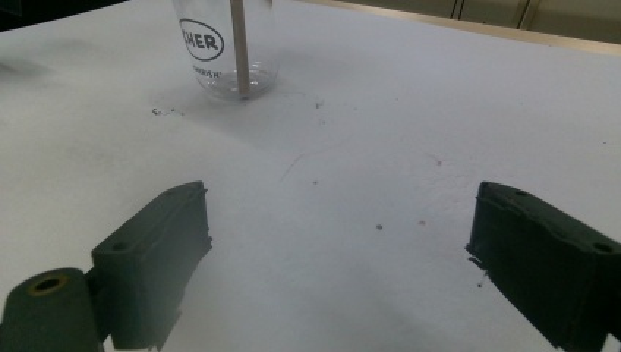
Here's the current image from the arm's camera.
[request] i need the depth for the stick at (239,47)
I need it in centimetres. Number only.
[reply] 23
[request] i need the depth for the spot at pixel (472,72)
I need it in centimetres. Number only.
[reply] 29
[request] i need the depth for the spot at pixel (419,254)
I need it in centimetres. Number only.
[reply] 15
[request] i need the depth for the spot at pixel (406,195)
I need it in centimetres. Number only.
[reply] 18
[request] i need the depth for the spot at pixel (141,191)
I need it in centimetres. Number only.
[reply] 19
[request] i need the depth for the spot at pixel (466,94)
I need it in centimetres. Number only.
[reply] 26
